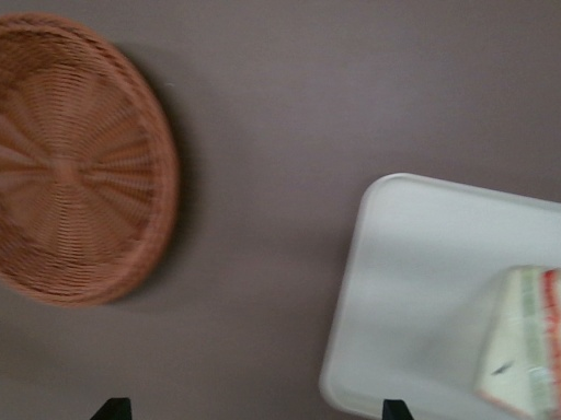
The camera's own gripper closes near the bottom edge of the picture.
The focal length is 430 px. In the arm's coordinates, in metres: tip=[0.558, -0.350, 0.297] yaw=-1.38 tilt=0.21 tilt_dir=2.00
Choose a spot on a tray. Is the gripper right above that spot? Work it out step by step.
Tray: at (432, 284)
Where the gripper would land: (337, 258)
Gap right in the picture ≈ 0.096 m
Gap up in the picture ≈ -0.025 m
Picture right, in the arm's axes = (cos(yaw), sin(yaw)) = (cos(-1.38), sin(-1.38)) = (0.190, -0.982)
Picture up, in the arm's axes = (-sin(yaw), cos(yaw)) = (0.982, 0.190)
Move = gap right × picture right + gap up × picture up = 0.096 × (0.190, -0.982) + (-0.025) × (0.982, 0.190) = (-0.006, -0.099) m
Goal = tip + move = (0.558, -0.350) + (-0.006, -0.099) = (0.552, -0.449) m
Distance to move = √((-0.006)² + (-0.099)²) = 0.099 m
Lined up (within 0.02 m)? 0.099 ≥ 0.02, so no
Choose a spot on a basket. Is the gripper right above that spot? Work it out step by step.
Basket: at (54, 154)
Where the gripper would land: (337, 258)
Gap right in the picture ≈ -0.314 m
Gap up in the picture ≈ 0.113 m
Picture right, in the arm's axes = (cos(yaw), sin(yaw)) = (cos(-1.38), sin(-1.38)) = (0.190, -0.982)
Picture up, in the arm's axes = (-sin(yaw), cos(yaw)) = (0.982, 0.190)
Move = gap right × picture right + gap up × picture up = -0.314 × (0.190, -0.982) + 0.113 × (0.982, 0.190) = (0.051, 0.330) m
Goal = tip + move = (0.558, -0.350) + (0.051, 0.330) = (0.609, -0.020) m
Distance to move = √(0.051² + 0.330²) = 0.334 m
Lined up (within 0.02 m)? 0.334 ≥ 0.02, so no
